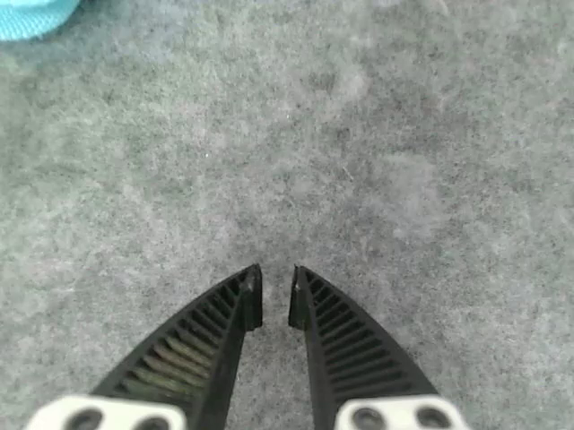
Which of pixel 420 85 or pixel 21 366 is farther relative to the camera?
pixel 420 85

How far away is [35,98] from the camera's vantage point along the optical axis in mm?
134

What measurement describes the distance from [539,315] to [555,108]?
0.077 metres

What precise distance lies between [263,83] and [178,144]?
3.6cm

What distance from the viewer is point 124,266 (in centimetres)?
13.2

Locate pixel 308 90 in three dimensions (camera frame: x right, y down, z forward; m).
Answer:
(0.004, -0.044, 0.143)

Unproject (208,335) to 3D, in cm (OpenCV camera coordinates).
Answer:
(-2.1, 2.8, 9.6)

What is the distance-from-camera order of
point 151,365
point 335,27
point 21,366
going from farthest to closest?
point 335,27 > point 21,366 > point 151,365

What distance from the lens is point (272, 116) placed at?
0.463 ft

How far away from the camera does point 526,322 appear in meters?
0.143

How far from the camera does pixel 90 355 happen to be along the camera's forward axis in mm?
128

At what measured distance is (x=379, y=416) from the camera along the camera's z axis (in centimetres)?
7.2

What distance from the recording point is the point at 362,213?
141 mm

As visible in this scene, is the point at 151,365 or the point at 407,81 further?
the point at 407,81

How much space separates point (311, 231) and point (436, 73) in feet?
0.243

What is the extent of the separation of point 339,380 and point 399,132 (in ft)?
0.302

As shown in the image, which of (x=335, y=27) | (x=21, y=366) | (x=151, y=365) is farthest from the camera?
(x=335, y=27)

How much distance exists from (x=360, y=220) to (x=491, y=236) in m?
0.048

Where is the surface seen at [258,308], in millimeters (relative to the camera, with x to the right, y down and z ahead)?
(-11, 27, 118)

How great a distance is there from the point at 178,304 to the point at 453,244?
0.315 feet

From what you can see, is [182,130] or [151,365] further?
[182,130]

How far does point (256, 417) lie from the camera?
0.427ft

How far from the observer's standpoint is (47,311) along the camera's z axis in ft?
0.421
